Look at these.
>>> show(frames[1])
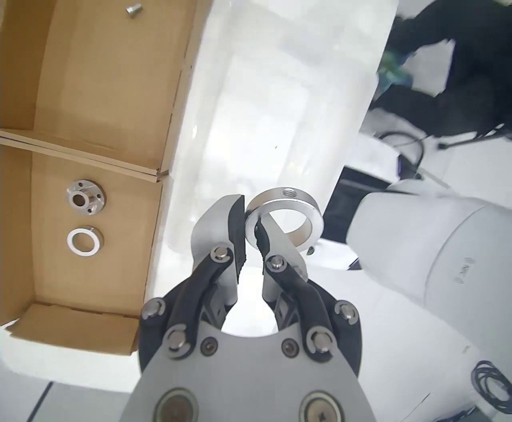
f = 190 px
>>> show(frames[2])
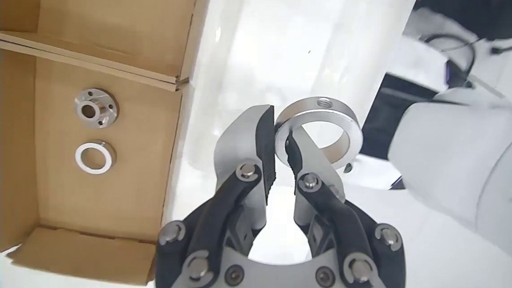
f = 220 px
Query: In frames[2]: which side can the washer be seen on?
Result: left
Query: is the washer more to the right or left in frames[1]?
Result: left
